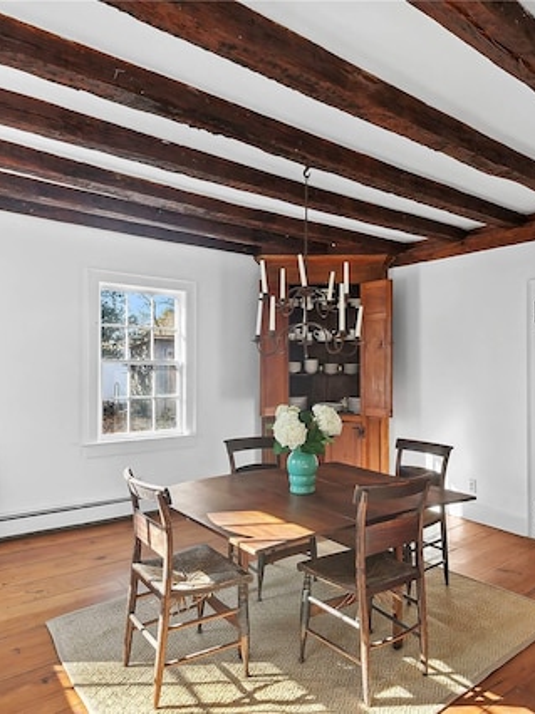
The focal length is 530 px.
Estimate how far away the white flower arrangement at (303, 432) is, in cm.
285.5
